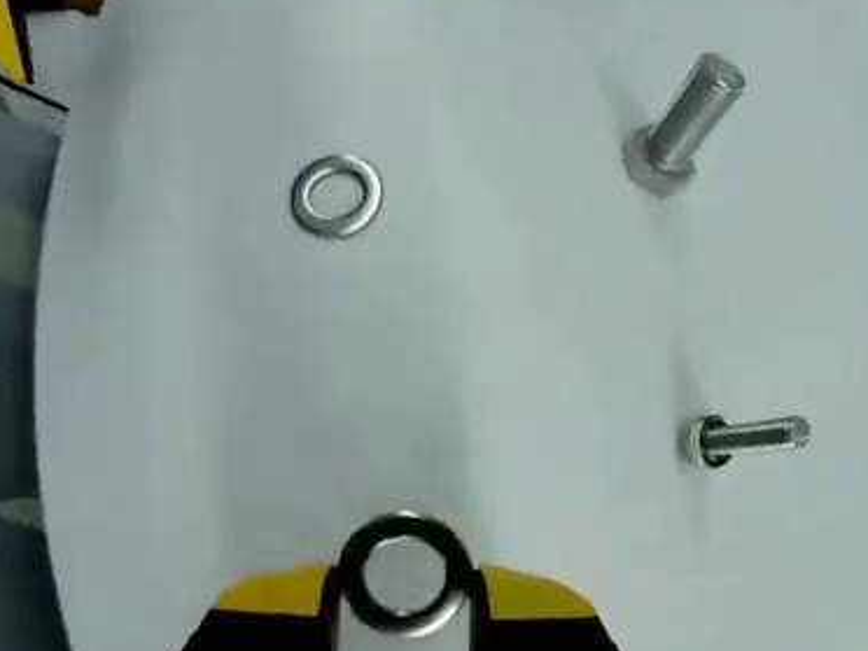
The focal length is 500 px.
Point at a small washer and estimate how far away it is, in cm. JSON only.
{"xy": [351, 222], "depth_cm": 18.2}
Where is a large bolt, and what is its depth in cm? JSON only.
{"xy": [661, 148], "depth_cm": 16.2}
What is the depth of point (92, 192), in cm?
19.6
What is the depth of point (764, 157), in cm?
18.3
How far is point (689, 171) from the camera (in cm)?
16.8
